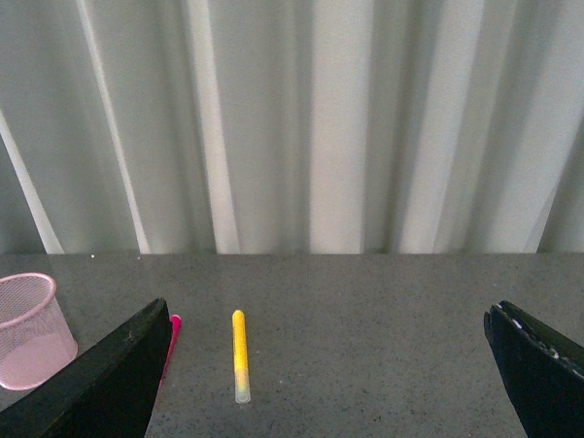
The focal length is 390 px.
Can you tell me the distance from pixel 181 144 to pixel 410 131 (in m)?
0.362

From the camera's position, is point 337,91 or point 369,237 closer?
point 337,91

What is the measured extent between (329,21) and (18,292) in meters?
0.499

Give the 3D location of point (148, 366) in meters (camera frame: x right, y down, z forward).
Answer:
(-0.032, 0.033, 0.086)

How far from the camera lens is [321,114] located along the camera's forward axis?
1.836ft

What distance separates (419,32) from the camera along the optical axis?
535 millimetres

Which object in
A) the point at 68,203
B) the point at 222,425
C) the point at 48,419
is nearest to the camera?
the point at 48,419

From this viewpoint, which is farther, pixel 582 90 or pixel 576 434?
pixel 582 90

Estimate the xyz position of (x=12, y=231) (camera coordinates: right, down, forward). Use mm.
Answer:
(-495, 22, 676)

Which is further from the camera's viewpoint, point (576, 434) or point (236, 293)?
point (236, 293)

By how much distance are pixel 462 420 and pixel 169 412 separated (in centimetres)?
29.5

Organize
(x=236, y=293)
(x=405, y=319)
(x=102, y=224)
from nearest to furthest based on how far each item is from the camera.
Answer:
1. (x=405, y=319)
2. (x=236, y=293)
3. (x=102, y=224)

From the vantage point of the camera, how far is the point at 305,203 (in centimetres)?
66.5

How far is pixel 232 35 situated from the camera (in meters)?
0.503

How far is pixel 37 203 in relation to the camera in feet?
1.982

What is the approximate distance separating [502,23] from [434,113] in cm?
14.1

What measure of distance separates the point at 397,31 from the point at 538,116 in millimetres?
236

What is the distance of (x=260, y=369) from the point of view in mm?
437

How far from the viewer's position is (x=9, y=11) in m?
0.492

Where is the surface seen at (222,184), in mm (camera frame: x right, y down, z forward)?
(-110, -55, 611)

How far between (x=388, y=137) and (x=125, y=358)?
59.3cm

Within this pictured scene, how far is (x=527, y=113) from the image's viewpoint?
563mm

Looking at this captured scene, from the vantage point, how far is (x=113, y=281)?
0.592 m
